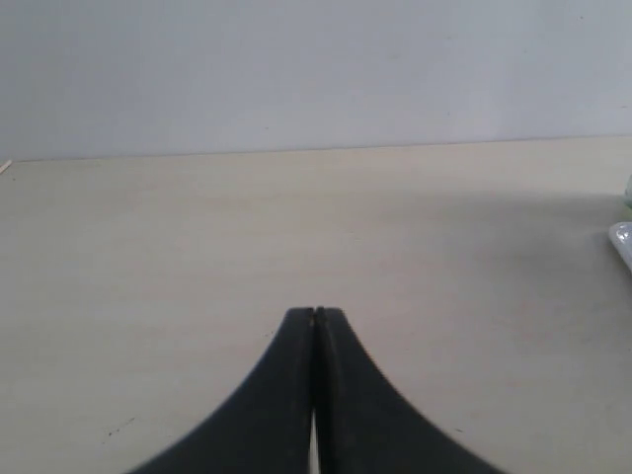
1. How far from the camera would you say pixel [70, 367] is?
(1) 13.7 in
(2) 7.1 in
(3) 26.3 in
1
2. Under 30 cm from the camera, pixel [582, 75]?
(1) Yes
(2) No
2
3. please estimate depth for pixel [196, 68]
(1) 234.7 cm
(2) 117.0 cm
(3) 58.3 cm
3
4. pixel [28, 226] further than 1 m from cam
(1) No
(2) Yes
1
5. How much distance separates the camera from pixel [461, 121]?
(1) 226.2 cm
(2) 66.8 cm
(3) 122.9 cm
2
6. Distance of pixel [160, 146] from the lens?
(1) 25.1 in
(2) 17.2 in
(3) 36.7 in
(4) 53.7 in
1
